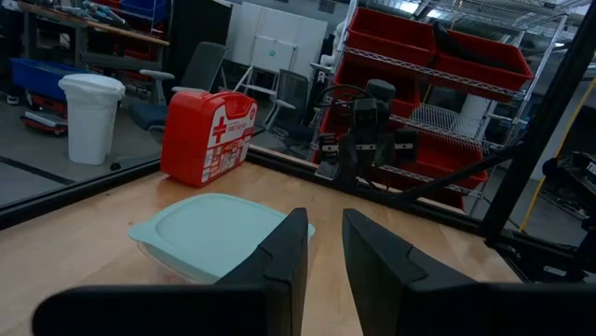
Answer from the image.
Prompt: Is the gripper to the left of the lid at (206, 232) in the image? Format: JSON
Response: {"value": false}

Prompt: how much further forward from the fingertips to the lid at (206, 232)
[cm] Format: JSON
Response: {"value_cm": 17.2}

